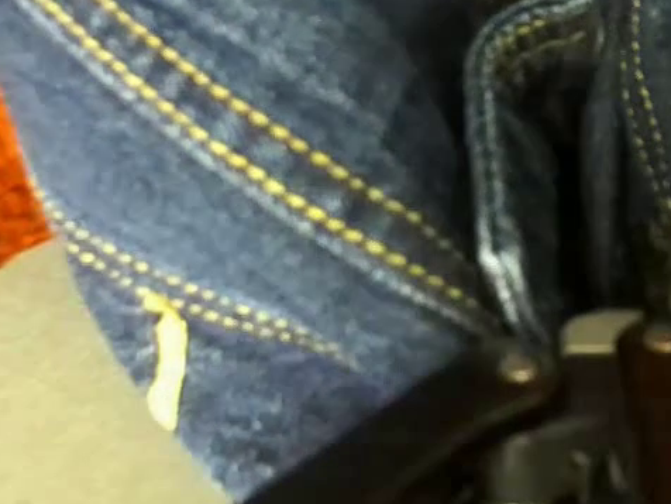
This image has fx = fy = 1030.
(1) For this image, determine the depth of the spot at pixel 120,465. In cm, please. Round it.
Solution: 151 cm
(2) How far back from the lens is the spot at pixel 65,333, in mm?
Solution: 1369 mm
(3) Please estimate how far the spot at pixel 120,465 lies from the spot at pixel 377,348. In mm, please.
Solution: 1425 mm
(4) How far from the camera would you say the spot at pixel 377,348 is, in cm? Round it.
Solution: 14 cm
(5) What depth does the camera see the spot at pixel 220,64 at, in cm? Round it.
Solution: 15 cm
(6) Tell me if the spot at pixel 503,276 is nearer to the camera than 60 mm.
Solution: no
